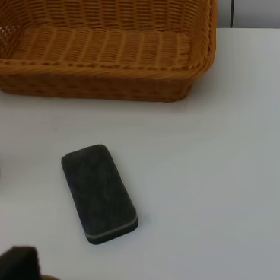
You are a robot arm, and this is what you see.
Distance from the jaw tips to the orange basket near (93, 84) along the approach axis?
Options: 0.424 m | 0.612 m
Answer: 0.424 m
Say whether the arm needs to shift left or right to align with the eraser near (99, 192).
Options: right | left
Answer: left
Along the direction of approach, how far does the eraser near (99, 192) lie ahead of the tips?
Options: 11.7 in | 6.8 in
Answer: 11.7 in
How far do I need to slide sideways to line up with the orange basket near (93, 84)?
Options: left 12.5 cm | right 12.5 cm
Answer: left 12.5 cm
